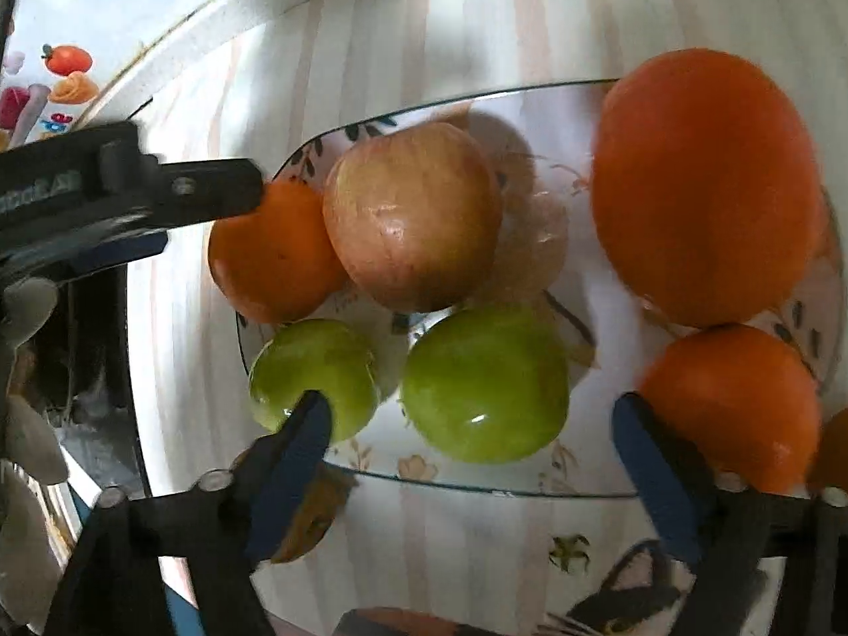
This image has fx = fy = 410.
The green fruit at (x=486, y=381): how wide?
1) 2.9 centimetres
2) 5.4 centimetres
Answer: 2
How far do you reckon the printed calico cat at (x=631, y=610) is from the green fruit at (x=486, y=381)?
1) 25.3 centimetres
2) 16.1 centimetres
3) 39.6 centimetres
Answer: 2
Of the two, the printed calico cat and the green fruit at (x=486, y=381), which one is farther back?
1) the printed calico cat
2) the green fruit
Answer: 1
